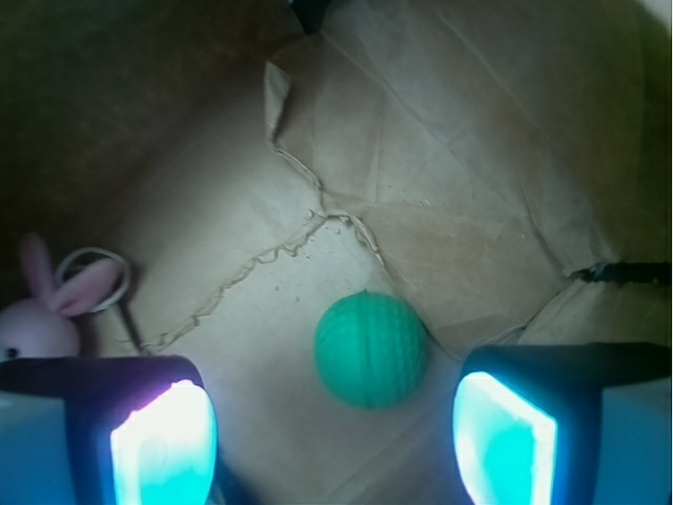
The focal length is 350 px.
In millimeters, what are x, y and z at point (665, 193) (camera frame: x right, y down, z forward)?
(95, -18, 85)

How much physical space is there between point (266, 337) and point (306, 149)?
0.083 meters

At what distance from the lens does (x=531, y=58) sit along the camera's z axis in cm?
10.6

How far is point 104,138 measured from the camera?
14.7cm

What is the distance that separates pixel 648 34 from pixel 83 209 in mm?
212

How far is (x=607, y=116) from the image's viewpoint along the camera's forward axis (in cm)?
9.3

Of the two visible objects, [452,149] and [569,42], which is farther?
[452,149]

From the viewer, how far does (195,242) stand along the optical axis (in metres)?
0.161

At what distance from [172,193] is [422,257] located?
11.8 centimetres

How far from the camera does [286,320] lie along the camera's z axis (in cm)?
15.1

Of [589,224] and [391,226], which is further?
[391,226]

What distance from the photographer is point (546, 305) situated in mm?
131

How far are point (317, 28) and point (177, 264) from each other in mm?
126

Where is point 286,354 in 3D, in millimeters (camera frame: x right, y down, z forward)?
(-14, 41, 149)

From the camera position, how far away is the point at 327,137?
0.500 feet

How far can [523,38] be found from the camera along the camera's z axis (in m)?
0.104

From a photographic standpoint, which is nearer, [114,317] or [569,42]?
[569,42]
